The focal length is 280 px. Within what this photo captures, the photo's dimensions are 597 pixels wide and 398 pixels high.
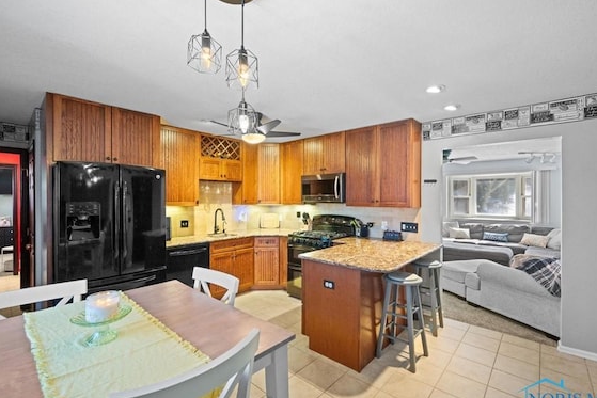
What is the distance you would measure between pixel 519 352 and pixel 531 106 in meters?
2.38

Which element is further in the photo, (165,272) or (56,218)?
(165,272)

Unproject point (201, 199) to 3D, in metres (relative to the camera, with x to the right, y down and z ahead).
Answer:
(-1.50, 0.00, 4.30)

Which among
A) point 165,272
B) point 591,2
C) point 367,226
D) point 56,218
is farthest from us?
point 367,226

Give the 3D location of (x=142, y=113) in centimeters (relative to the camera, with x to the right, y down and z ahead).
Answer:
(-171, -93, 305)

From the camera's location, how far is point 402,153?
3481 millimetres

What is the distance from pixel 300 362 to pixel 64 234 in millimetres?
2340

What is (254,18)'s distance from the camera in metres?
1.45

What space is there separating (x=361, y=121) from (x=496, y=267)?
2427 millimetres

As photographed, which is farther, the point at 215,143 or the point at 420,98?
the point at 215,143

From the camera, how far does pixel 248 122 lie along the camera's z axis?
1.81 m

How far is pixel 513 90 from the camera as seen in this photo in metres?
2.46

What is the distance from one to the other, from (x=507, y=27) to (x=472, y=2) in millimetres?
366

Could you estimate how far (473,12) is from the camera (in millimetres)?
1419

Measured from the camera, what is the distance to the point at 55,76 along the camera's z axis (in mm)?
2120

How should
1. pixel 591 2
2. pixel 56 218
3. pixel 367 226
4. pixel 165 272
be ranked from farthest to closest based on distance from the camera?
pixel 367 226, pixel 165 272, pixel 56 218, pixel 591 2

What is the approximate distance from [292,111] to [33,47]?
2044 mm

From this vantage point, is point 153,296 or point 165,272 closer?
point 153,296

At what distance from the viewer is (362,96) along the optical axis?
8.60ft

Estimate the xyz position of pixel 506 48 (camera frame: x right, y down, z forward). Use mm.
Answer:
(1294, -937, 1767)

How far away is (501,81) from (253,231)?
3.78 metres

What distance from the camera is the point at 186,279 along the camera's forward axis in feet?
11.4

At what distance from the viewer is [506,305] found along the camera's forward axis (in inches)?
131
